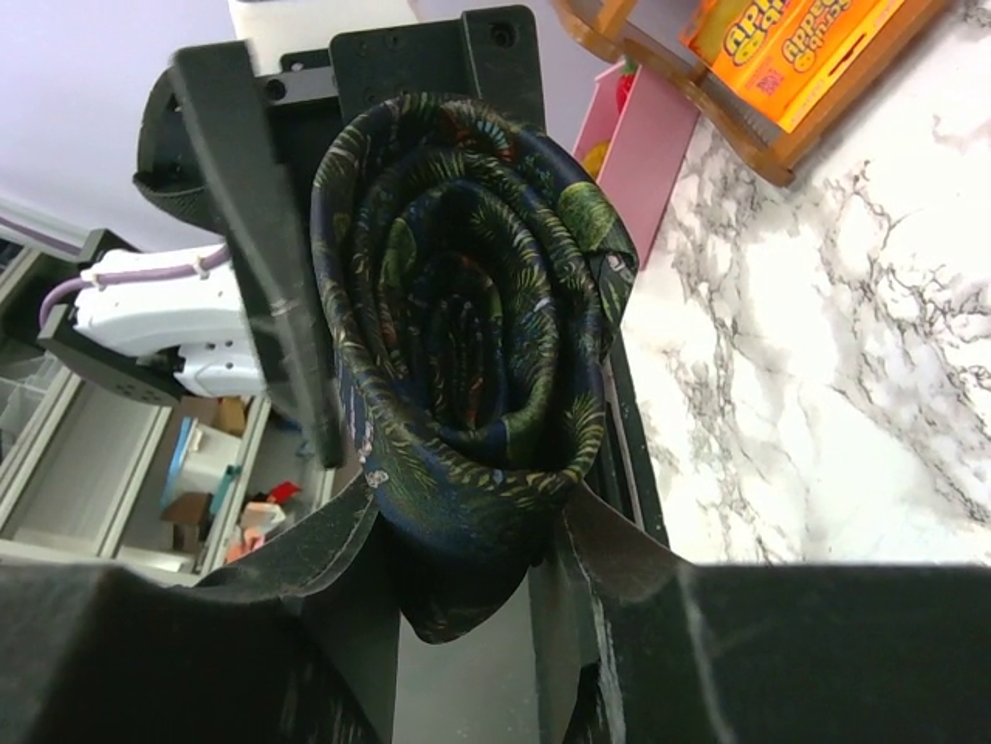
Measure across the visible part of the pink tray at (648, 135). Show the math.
Actual size: about 10.1 cm
Opposite edges: (576, 143), (676, 178)
Apparent size = sqrt((676 - 576)^2 + (178 - 143)^2) = 106 px
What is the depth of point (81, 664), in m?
0.037
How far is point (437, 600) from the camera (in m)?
0.111
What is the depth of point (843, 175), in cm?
37.2
